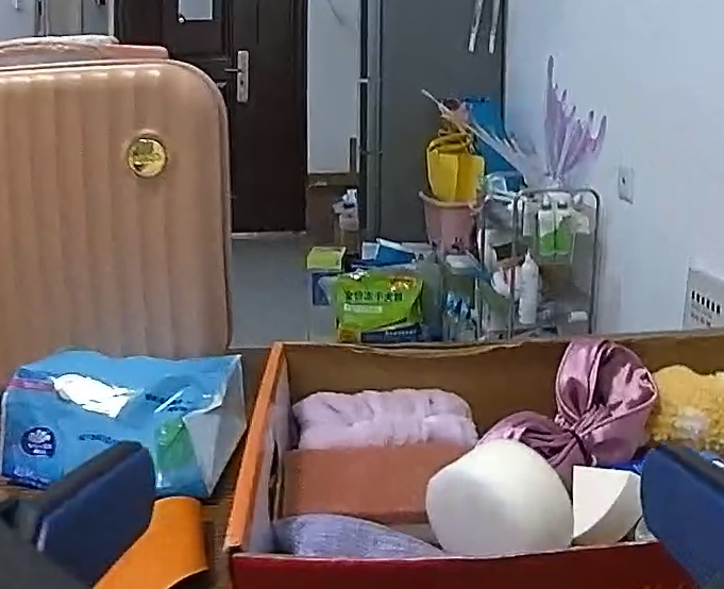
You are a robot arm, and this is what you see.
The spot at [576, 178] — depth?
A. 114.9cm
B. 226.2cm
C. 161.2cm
B
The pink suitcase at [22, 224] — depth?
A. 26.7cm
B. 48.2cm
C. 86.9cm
B
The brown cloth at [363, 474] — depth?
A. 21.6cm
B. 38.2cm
B
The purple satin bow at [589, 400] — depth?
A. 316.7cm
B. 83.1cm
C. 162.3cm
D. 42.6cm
D
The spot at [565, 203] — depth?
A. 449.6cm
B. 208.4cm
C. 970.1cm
B
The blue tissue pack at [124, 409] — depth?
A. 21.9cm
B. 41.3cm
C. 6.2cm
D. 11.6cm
B
